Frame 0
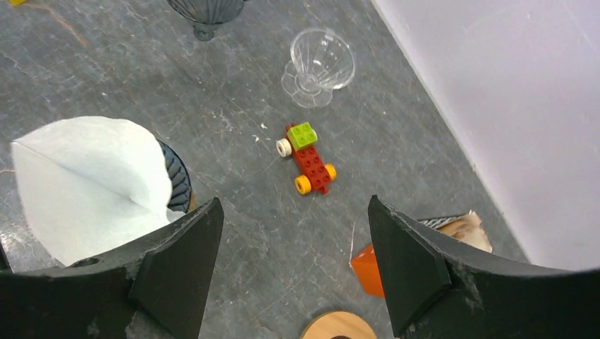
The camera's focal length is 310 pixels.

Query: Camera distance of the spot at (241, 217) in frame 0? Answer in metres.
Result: The spot at (241, 217) in frame 0 has a depth from the camera of 0.434 meters.
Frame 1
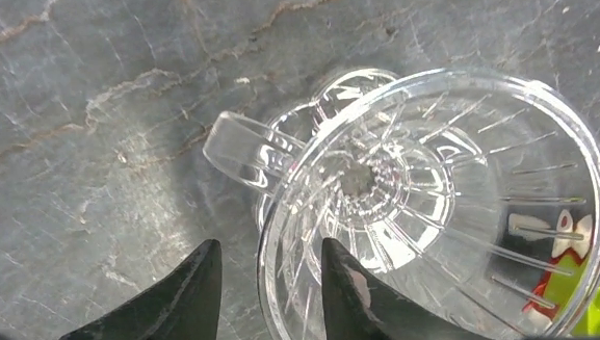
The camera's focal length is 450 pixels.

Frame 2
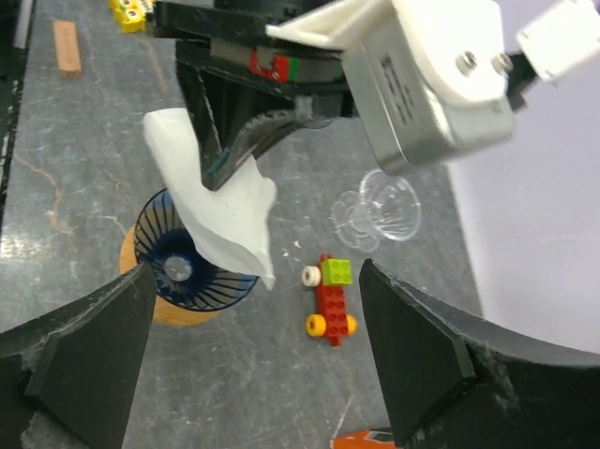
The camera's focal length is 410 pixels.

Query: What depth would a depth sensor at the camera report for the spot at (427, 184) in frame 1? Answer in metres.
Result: The camera depth at the spot at (427, 184) in frame 1 is 0.198 meters.
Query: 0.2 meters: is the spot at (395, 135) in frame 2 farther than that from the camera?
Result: No.
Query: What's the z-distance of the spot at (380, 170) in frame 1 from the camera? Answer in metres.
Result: As far as I can tell, the spot at (380, 170) in frame 1 is 0.196 meters from the camera.
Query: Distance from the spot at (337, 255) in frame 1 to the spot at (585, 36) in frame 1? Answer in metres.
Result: A straight line from the spot at (585, 36) in frame 1 to the spot at (337, 255) in frame 1 would be 0.165 meters long.
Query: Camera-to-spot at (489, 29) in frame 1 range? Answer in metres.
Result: The spot at (489, 29) in frame 1 lies at roughly 0.198 meters from the camera.
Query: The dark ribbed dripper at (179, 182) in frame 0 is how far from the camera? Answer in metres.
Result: The camera sees the dark ribbed dripper at (179, 182) in frame 0 at a depth of 0.236 meters.
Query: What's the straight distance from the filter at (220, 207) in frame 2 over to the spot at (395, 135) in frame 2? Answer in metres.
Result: Straight-line distance, the filter at (220, 207) in frame 2 to the spot at (395, 135) in frame 2: 0.146 meters.
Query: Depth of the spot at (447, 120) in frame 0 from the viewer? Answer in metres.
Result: The camera sees the spot at (447, 120) in frame 0 at a depth of 0.613 meters.
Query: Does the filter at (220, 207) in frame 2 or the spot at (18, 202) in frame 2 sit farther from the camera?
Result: Of the filter at (220, 207) in frame 2 and the spot at (18, 202) in frame 2, the more distant from the viewpoint is the spot at (18, 202) in frame 2.
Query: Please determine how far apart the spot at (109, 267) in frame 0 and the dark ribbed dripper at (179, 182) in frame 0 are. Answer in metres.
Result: The segment joining the spot at (109, 267) in frame 0 and the dark ribbed dripper at (179, 182) in frame 0 has a length of 0.176 meters.
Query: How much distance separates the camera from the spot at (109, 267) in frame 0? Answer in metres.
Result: As far as I can tell, the spot at (109, 267) in frame 0 is 0.068 meters from the camera.
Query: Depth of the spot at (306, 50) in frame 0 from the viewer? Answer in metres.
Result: The range from the camera to the spot at (306, 50) in frame 0 is 0.487 meters.
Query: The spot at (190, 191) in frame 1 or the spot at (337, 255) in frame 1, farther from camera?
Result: For the spot at (190, 191) in frame 1 versus the spot at (337, 255) in frame 1, the deeper object is the spot at (190, 191) in frame 1.
